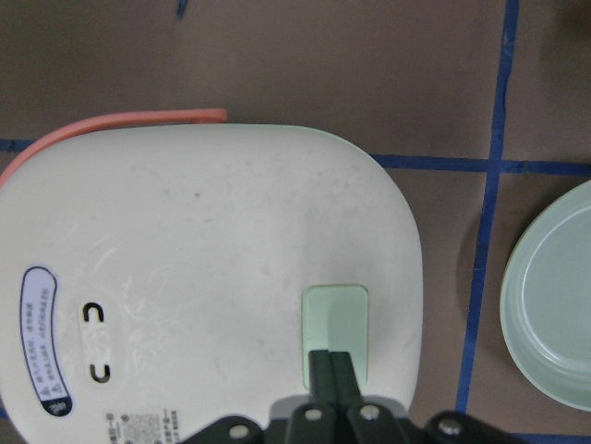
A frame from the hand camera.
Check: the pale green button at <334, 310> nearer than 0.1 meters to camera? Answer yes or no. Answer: No
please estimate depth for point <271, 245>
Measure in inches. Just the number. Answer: 6
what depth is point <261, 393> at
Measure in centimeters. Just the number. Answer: 17
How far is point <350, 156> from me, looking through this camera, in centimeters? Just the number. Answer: 17
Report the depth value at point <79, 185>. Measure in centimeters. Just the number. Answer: 16
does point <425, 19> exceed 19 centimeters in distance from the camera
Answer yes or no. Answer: Yes
